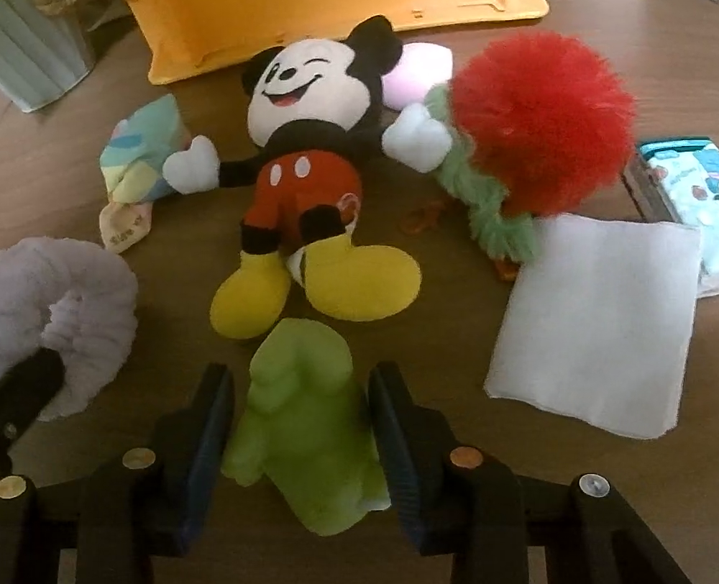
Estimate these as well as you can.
Which of these is closer to the viewer: pixel [412, 454] or pixel [149, 137]? Pixel [412, 454] is closest.
Which of these is closer to the viewer: pixel [592, 284] or pixel [382, 166]? Pixel [592, 284] is closest.
Which of these is closer to the viewer: pixel [330, 54] or pixel [434, 577]? Pixel [434, 577] is closest.
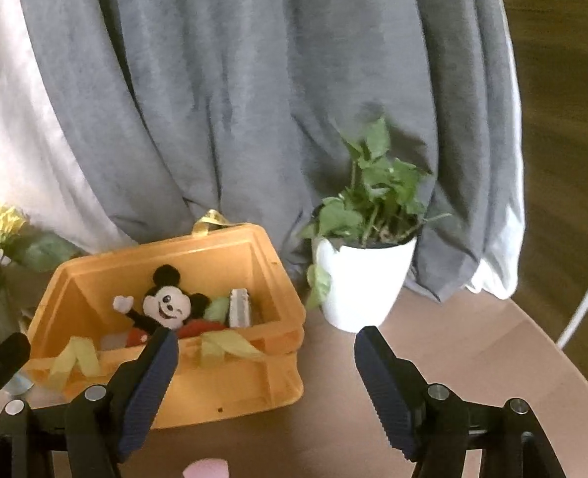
Which of these is closer to the viewer: pixel [376, 317] or pixel [404, 45]? Pixel [404, 45] is closest.
